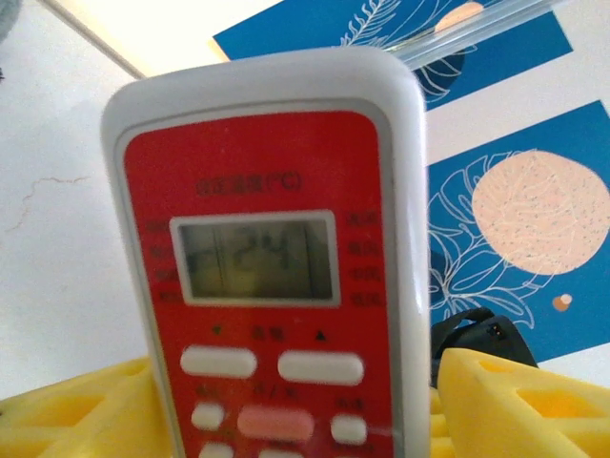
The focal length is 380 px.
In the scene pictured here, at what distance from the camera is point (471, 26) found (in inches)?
28.55

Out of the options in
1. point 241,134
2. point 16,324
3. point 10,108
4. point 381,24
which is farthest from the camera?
point 381,24

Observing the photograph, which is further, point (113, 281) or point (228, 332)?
point (113, 281)

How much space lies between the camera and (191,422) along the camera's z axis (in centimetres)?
7.4

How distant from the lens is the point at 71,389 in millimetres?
72

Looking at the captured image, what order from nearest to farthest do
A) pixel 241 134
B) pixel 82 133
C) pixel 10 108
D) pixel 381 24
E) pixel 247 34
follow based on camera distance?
pixel 241 134 < pixel 10 108 < pixel 82 133 < pixel 247 34 < pixel 381 24

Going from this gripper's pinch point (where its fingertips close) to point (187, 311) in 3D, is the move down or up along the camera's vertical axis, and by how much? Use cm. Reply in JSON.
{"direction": "up", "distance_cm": 2.0}

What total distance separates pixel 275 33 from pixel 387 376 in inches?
26.91

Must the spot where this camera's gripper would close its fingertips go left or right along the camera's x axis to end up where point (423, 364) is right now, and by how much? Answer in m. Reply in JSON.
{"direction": "right", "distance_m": 0.019}

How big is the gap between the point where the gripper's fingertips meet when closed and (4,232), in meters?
0.298

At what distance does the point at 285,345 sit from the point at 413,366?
0.022 m

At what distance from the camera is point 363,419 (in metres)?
0.066

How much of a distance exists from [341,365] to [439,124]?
804 mm

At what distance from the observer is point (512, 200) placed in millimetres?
698

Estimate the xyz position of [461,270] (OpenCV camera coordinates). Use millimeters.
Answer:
(301, 81, 719)

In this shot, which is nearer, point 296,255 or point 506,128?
point 296,255

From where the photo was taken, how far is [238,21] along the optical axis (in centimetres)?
58.8

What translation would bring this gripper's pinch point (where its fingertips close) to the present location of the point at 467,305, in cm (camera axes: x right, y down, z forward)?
(30.4, 11.1, 61.1)

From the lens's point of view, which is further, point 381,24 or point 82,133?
point 381,24

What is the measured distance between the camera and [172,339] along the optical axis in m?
0.070

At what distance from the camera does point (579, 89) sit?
26.42 inches

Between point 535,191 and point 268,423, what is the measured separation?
2.482 feet

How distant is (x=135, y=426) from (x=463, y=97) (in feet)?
2.738

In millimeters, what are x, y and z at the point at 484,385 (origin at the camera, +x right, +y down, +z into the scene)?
(34, 30, 71)

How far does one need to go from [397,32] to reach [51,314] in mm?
758

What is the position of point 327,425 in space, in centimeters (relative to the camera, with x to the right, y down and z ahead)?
(0.4, 3.6, 6.8)

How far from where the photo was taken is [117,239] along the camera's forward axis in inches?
15.76
